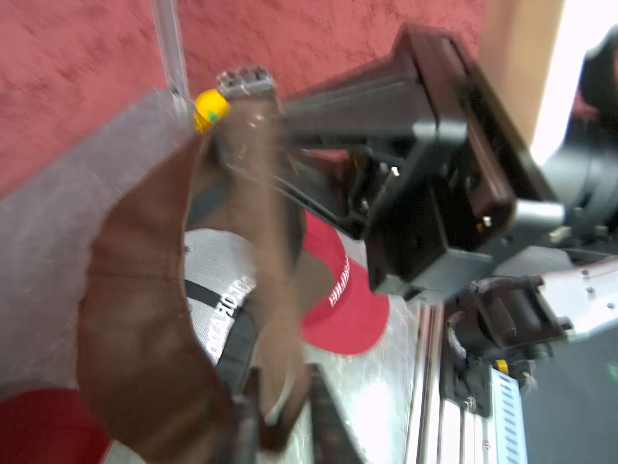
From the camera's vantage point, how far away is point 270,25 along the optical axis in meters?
0.510

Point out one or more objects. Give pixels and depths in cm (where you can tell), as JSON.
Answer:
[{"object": "limp brown strap", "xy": [269, 241]}, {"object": "metal buckle", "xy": [245, 80], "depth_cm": 9.0}]

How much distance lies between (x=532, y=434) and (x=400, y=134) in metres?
0.515

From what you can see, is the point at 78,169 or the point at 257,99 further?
the point at 78,169

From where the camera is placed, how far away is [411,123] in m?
0.090

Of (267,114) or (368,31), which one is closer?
(267,114)

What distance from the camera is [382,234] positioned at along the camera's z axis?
0.126m

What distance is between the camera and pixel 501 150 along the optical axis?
0.089m

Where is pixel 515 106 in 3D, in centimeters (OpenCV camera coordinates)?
(6.5, -3.7, 8.9)

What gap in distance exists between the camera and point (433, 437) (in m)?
0.366

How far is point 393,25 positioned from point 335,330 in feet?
1.570

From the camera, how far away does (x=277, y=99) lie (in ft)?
0.314

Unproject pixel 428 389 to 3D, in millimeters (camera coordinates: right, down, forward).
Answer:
(171, 213, 398)

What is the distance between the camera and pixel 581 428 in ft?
1.394

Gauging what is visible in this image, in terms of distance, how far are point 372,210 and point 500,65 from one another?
6.2 centimetres

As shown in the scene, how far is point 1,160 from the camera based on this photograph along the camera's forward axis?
1.198ft

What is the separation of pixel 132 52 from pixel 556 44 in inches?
27.39
